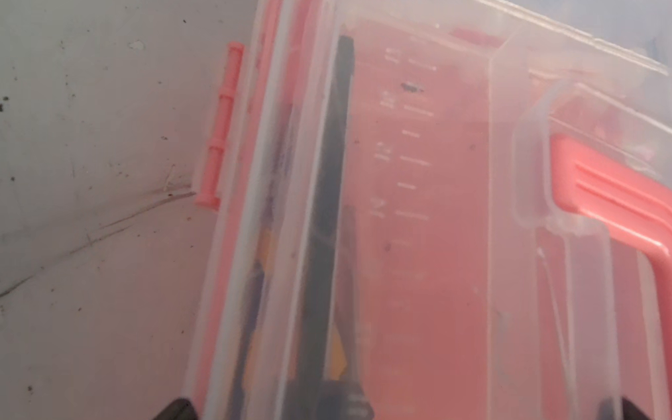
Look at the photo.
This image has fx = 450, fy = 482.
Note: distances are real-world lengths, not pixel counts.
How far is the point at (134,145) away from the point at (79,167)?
Around 1.7 cm
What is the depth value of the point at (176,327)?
Around 17.0 cm
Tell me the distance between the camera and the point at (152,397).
Around 16.4 cm
